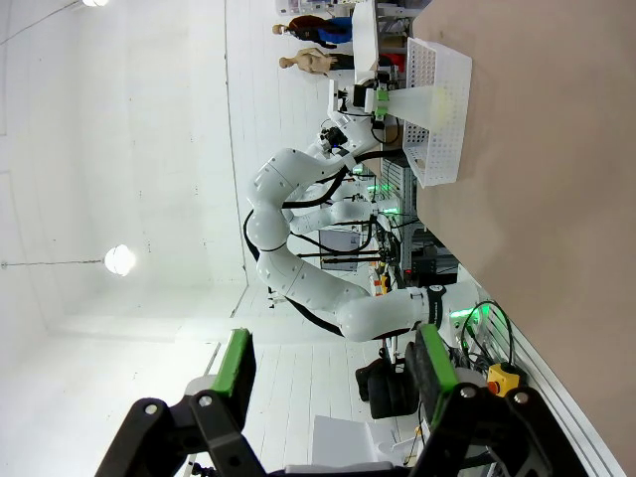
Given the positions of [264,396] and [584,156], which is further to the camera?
[264,396]

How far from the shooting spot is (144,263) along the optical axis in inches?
189.21

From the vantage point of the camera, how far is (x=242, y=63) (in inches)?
165.52

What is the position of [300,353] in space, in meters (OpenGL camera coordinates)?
(-0.220, -1.170, -3.659)

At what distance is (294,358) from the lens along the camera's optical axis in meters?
3.591

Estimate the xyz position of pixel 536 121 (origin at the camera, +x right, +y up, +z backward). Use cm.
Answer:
(28.1, 15.8, -39.3)

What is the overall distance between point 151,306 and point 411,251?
371.3 centimetres

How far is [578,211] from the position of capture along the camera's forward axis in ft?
1.070

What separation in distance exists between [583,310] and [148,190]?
199.86 inches

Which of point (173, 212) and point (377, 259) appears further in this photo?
point (173, 212)

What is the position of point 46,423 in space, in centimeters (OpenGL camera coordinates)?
(-246.1, -162.3, -221.5)

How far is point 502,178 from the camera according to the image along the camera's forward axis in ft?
1.673

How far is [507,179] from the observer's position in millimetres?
495

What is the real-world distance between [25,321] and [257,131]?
3909 millimetres

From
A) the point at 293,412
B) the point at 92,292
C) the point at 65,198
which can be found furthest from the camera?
the point at 92,292

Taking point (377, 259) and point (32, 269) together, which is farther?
point (32, 269)

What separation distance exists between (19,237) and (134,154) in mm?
1945

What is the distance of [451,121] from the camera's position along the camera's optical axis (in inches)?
25.80

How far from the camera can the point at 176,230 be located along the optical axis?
4.772 metres

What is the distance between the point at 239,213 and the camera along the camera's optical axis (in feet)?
15.834

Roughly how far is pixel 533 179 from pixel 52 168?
5.125 meters

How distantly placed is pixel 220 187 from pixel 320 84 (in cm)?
192.9

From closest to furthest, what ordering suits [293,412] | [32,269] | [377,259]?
[377,259], [293,412], [32,269]
